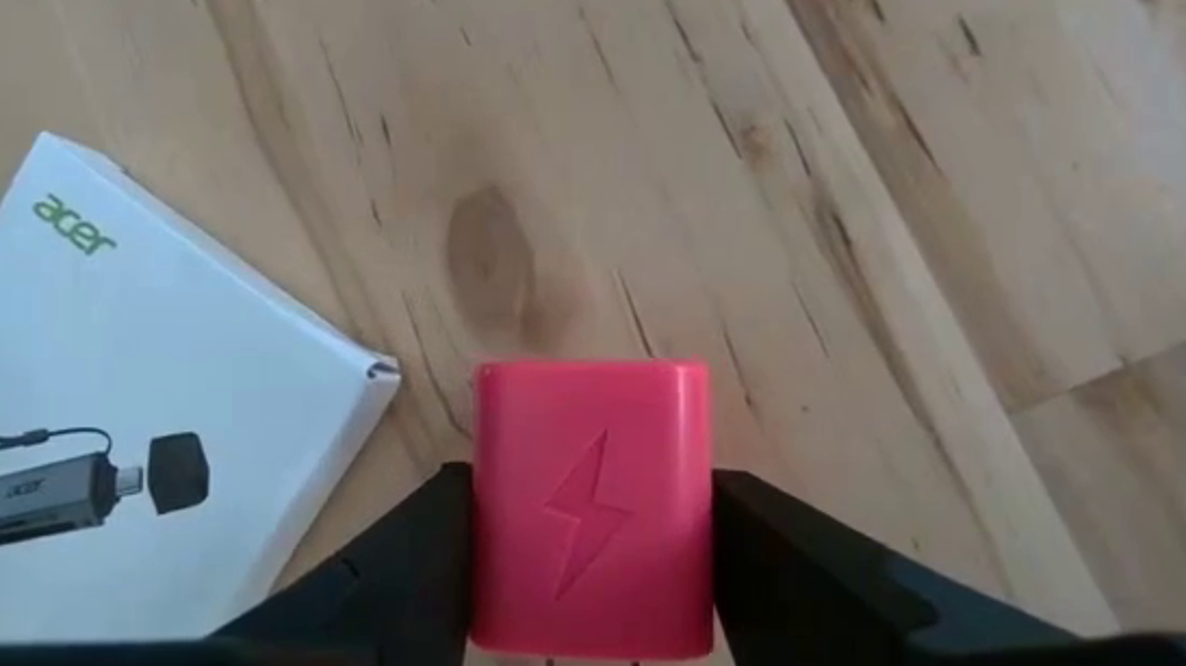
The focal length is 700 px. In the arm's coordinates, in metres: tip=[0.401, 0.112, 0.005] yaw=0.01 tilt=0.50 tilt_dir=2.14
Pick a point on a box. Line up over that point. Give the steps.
Box: at (131, 421)
Spot straight below the gripper: (596, 489)
Error right in the picture ≈ -0.083 m
Error up in the picture ≈ 0.009 m
Picture right, in the arm's axes = (cos(yaw), sin(yaw)) = (cos(0.01), sin(0.01)) = (1.000, 0.010)
Picture up, in the arm's axes = (-sin(yaw), cos(yaw)) = (-0.010, 1.000)
Move = error right × picture right + error up × picture up = -0.083 × (1.000, 0.010) + 0.009 × (-0.010, 1.000) = (-0.083, 0.008) m
Target = tip + move = (0.401, 0.112) + (-0.083, 0.008) = (0.318, 0.120) m
Length of the move = √((-0.083)² + 0.008²) = 0.083 m
Lined up to begin with (within 0.02 m)? 0.083 ≥ 0.02, so no
